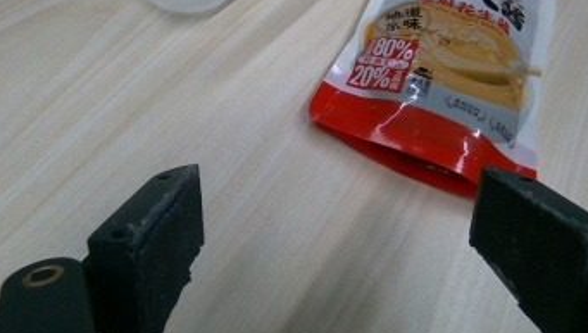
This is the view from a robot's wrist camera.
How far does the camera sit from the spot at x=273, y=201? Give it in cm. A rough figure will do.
14
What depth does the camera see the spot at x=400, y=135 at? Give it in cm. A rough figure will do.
14
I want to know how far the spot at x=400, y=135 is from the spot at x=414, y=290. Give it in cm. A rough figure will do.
6
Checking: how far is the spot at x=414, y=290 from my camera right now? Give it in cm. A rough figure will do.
13
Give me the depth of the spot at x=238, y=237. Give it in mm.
133
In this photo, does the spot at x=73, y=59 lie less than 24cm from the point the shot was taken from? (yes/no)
yes
